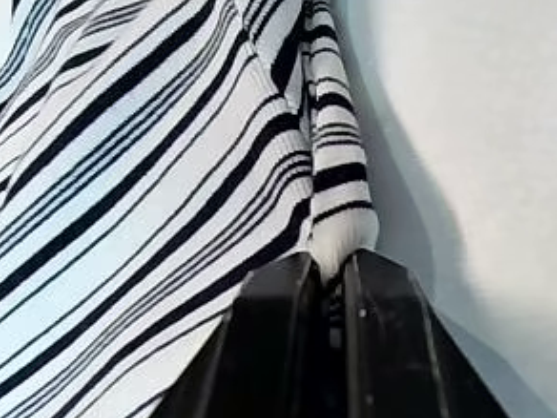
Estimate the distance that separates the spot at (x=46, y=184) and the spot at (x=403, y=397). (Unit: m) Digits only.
0.150
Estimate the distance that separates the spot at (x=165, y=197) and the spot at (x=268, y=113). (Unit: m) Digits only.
0.037
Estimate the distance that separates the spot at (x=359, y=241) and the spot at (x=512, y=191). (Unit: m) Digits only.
0.027
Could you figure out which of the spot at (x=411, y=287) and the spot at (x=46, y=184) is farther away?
spot at (x=46, y=184)
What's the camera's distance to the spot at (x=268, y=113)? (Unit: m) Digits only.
0.124
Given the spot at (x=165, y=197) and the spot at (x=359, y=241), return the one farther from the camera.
spot at (x=165, y=197)
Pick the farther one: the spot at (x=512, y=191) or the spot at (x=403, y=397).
spot at (x=512, y=191)
